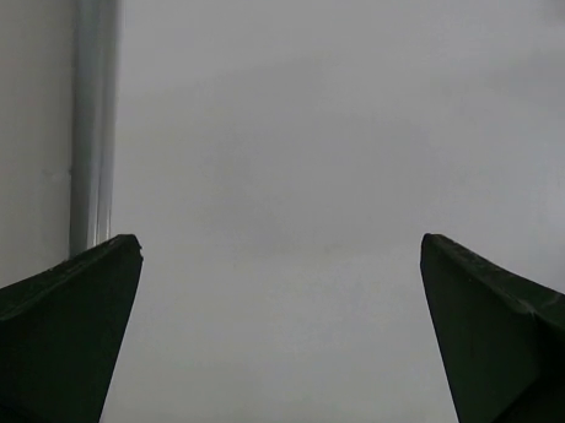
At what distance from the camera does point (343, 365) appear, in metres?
Close to 0.342 m.

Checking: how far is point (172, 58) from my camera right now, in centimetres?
The depth is 44.8 cm.

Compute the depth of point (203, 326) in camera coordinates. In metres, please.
Somewhere near 0.383 m.

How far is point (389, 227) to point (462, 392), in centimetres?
It comes to 23.9 cm.

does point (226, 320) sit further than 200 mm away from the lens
yes

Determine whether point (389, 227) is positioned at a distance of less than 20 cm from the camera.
no

